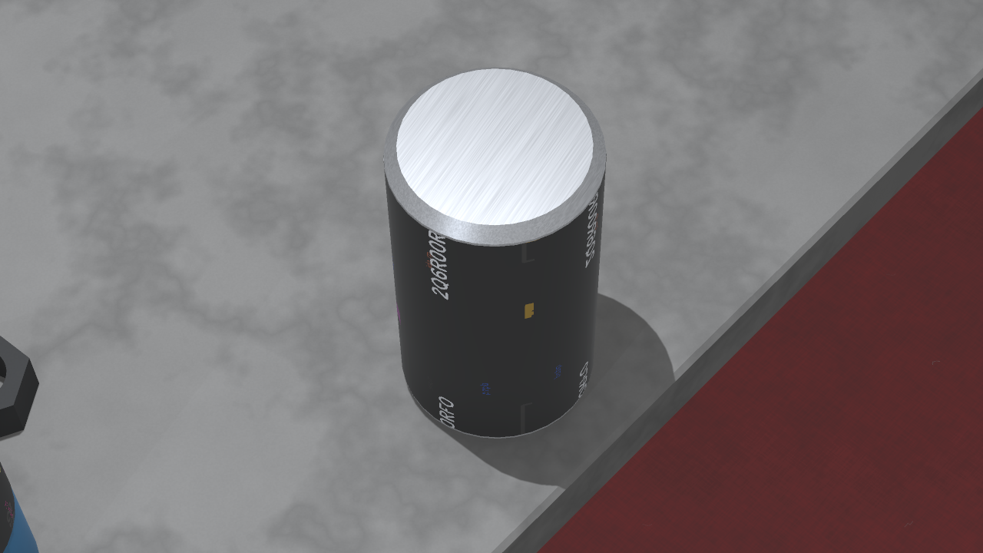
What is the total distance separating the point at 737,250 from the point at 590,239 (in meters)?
0.129

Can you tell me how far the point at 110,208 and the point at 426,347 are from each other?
0.156 metres

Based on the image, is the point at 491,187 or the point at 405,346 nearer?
the point at 491,187

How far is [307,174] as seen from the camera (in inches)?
28.69

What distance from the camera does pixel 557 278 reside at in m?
0.591

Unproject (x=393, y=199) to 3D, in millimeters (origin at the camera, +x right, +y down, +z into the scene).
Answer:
(-29, -23, 580)

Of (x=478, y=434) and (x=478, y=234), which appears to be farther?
(x=478, y=434)

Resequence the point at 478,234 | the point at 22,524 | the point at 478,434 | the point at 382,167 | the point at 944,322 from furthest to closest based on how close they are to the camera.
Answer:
the point at 944,322 > the point at 382,167 > the point at 478,434 > the point at 22,524 > the point at 478,234

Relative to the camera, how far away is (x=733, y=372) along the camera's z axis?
1.670 m

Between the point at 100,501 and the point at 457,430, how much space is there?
0.395 feet

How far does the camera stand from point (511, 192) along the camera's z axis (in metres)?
0.572

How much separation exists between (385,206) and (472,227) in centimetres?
15.8

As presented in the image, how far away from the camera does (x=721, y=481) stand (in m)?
1.613

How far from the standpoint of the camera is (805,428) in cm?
163.9

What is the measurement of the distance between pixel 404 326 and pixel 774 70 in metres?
0.202

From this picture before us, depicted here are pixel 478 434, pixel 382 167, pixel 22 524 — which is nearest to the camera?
pixel 22 524

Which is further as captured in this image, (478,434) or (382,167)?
(382,167)

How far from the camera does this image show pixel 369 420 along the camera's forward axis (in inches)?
26.40

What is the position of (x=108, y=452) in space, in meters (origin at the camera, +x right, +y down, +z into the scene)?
(-0.129, 0.059, 0.665)

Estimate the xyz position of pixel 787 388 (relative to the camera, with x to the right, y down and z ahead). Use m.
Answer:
(0.249, 0.094, 1.661)

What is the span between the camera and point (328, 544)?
0.645m

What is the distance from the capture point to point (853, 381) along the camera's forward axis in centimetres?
166.4
